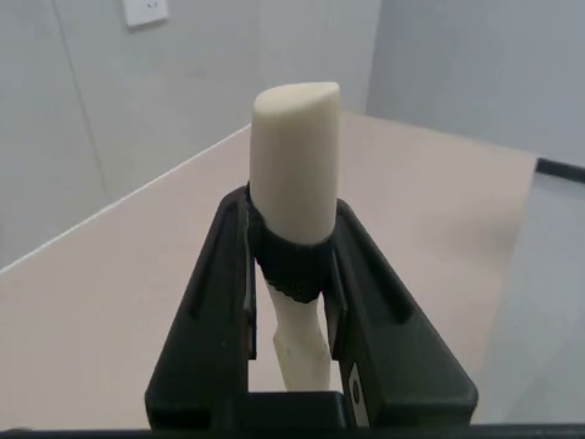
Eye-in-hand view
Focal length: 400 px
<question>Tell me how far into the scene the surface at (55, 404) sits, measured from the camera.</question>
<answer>40 centimetres</answer>
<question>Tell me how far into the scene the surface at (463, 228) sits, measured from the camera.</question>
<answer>75 centimetres</answer>
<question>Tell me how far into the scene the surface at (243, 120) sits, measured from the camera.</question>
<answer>97 centimetres</answer>
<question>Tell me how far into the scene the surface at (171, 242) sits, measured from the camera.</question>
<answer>66 centimetres</answer>
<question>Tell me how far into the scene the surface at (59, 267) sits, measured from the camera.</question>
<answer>59 centimetres</answer>
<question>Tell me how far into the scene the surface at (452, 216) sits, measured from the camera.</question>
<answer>78 centimetres</answer>
